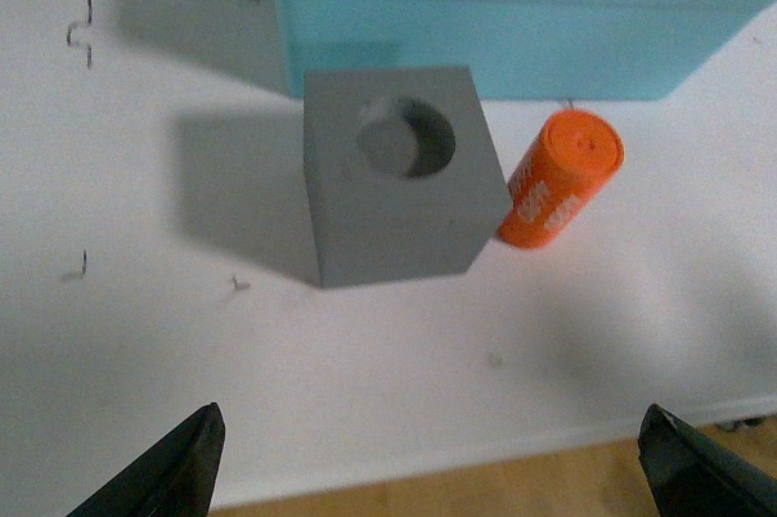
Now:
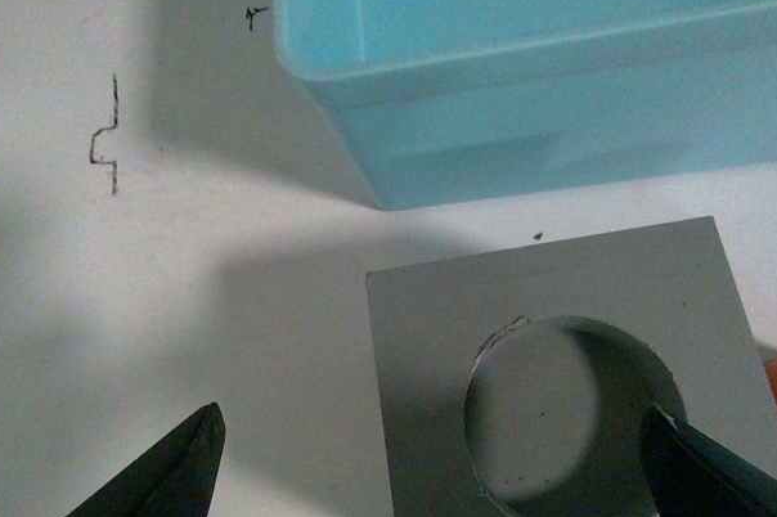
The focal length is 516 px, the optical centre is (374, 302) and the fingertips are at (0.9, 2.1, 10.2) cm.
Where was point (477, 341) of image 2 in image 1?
[360, 103]
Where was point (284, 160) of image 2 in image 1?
[224, 59]
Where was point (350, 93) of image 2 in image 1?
out of view
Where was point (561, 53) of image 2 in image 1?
out of view
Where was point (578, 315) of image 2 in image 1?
[408, 98]
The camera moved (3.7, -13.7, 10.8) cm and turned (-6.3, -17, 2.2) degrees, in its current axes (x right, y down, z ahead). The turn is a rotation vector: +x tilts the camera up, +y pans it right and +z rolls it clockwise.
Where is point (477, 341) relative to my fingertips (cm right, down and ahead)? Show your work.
Match in image 1: (360, 103)
Lens distortion: small
With the camera's turn undone = (360, 103) rotated by (6.3, 17, -2.2) degrees = (510, 23)
Parallax in y = 23 - 341 = -318 px
Pixels from centre = 23 - 302 = -279 px
Depth = (focal length * move down - pixels from centre * move ahead) / parallax = (516 * (-13.7) - (-279) * 10.8) / (-318) = (-7069.2 - (-3013.2)) / (-318) = -4056 / (-318) = 12.8 cm
Right of the camera = (x - centre x) * depth / focal length = (477 - 374) * 12.8 / 516 = 2.6 cm
Down from the camera = (y - centre y) * depth / focal length = (341 - 302) * 12.8 / 516 = 1.0 cm
From the fingertips = (right, down, depth) - fingertips = (2.6, 1.0, 12.8) - (0.9, 2.1, 10.2) = (1.7, -1.1, 2.6) cm
Between the fingers? no
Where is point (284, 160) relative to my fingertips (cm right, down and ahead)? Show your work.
Match in image 1: (224, 59)
Lens distortion: small
With the camera's turn undone = (224, 59) rotated by (6.3, 17, -2.2) degrees = (367, 1)
Parallax in y = 1 - 160 = -159 px
Pixels from centre = 1 - 302 = -301 px
Depth = (focal length * move down - pixels from centre * move ahead) / parallax = (516 * (-13.7) - (-301) * 10.8) / (-159) = (-7069.2 - (-3250.8)) / (-159) = -3818.4 / (-159) = 24.0 cm
Right of the camera = (x - centre x) * depth / focal length = (284 - 374) * 24.0 / 516 = -4.2 cm
Down from the camera = (y - centre y) * depth / focal length = (160 - 302) * 24.0 / 516 = -6.6 cm
From the fingertips = (right, down, depth) - fingertips = (-4.2, -6.6, 24.0) - (0.9, 2.1, 10.2) = (-5.1, -8.7, 13.8) cm
Between the fingers? no
